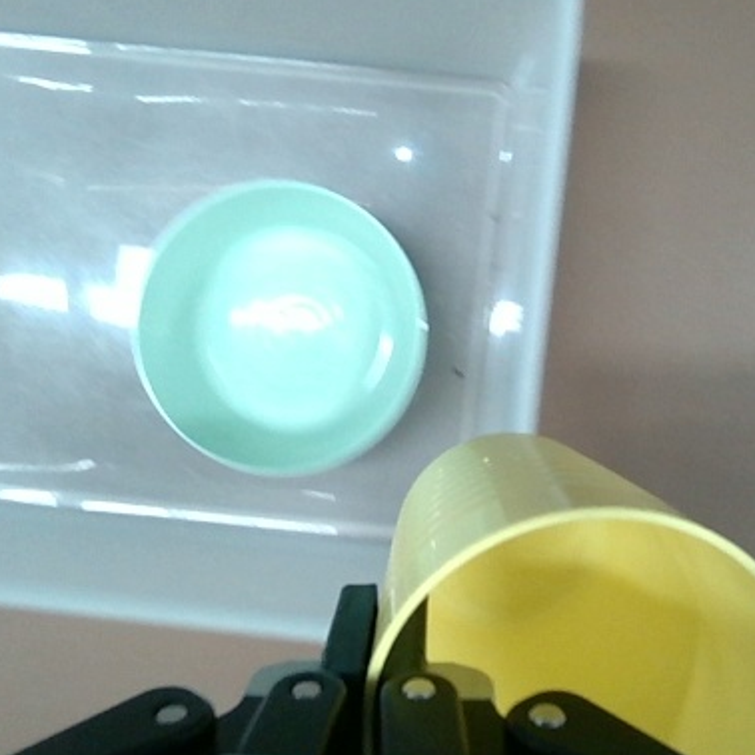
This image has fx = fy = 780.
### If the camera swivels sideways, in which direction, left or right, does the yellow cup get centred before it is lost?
right

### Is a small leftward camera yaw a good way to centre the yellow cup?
no

